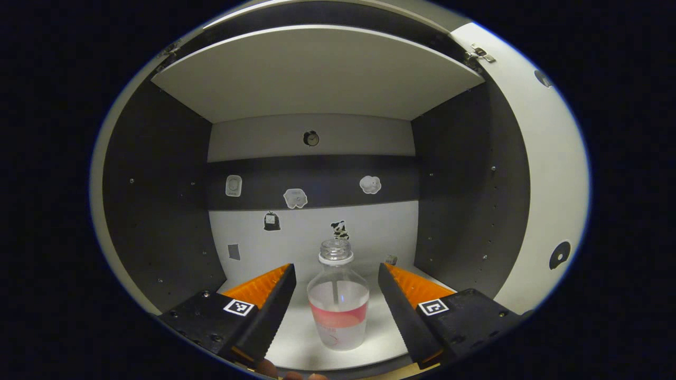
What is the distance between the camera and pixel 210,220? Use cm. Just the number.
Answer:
30.0
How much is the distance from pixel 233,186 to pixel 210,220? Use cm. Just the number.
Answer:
11.2
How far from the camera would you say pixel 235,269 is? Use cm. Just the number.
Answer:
31.1
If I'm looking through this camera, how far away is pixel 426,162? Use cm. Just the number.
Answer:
33.5
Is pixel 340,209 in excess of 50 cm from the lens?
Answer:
no
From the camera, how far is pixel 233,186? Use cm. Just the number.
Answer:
30.9
